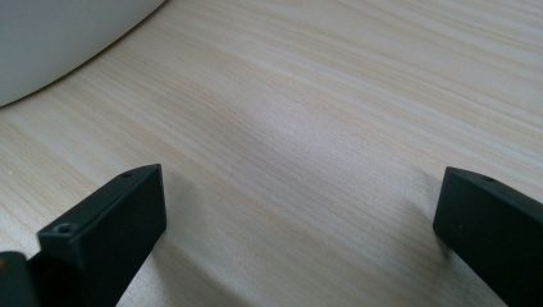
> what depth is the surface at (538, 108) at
12.1 cm
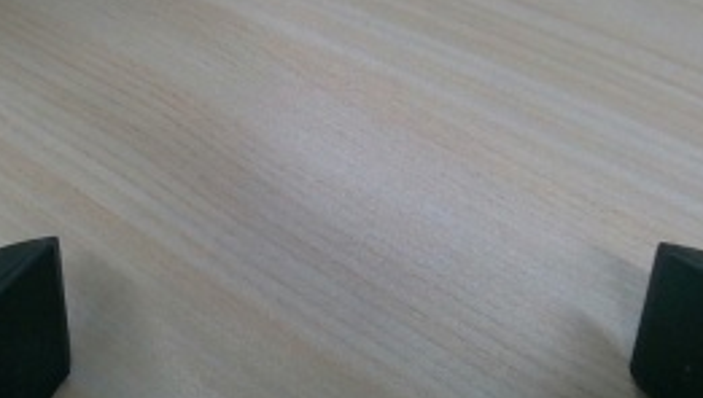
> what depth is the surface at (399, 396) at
9.7 cm
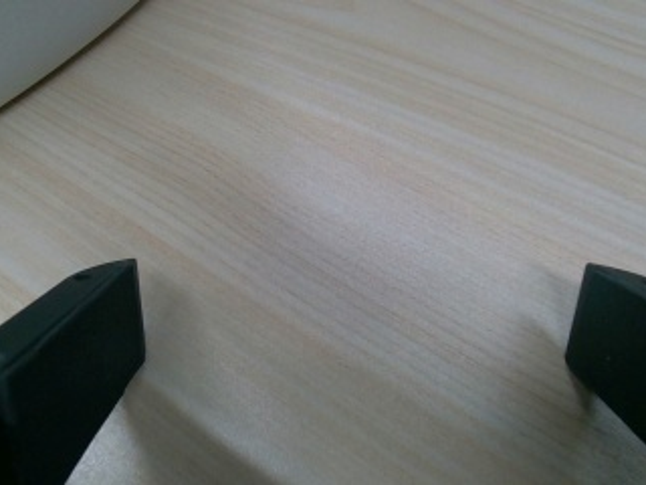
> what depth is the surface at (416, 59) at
14.0 cm
